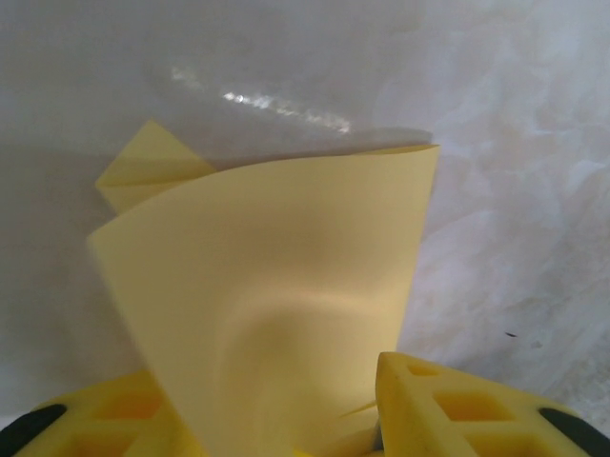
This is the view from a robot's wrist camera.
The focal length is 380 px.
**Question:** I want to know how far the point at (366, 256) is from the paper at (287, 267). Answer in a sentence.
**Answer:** The segment joining the point at (366, 256) and the paper at (287, 267) has a length of 1.0 in.

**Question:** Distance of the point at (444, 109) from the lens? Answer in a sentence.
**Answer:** From the lens, the point at (444, 109) is about 3.8 in away.

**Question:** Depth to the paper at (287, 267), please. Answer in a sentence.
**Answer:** The depth at the paper at (287, 267) is 3.5 in.

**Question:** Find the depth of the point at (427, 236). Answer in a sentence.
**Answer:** The point at (427, 236) sits 4.6 in from the camera.

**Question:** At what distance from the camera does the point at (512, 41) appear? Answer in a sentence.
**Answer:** The depth at the point at (512, 41) is 3.8 in.

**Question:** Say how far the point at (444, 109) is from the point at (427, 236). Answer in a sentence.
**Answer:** The direct distance between the point at (444, 109) and the point at (427, 236) works out to 1.5 in.

